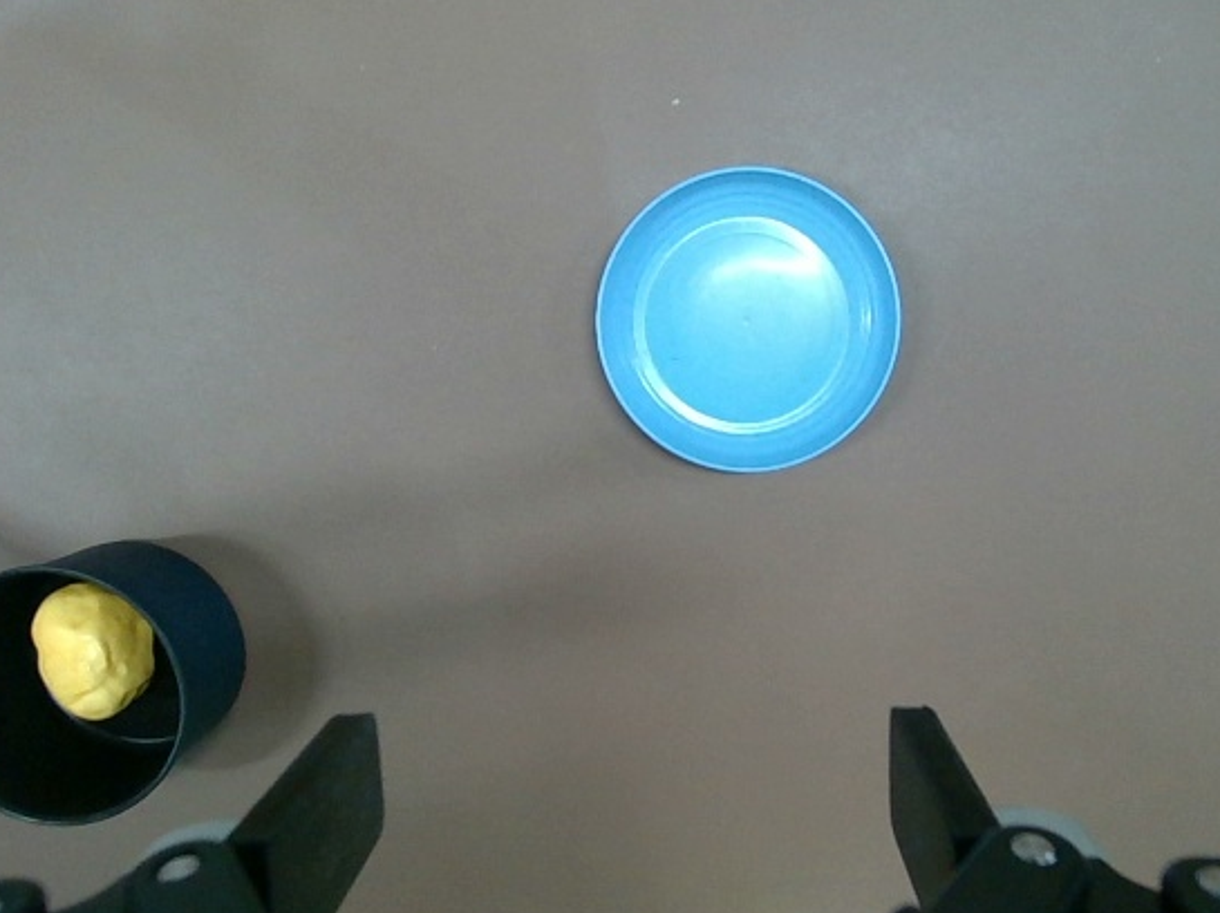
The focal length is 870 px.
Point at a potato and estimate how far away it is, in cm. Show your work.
Pixel: (92, 650)
Endpoints: (42, 601), (137, 696)
Apparent size = √((137 - 42)² + (696 - 601)²) = 134 px
Physical size ≈ 8.8 cm
Distance from the camera = focal length · physical size / apparent size = 870 · 8.8 / 134 = 57.1 cm
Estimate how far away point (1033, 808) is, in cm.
62.1
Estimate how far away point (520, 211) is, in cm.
58.1
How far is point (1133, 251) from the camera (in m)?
0.57
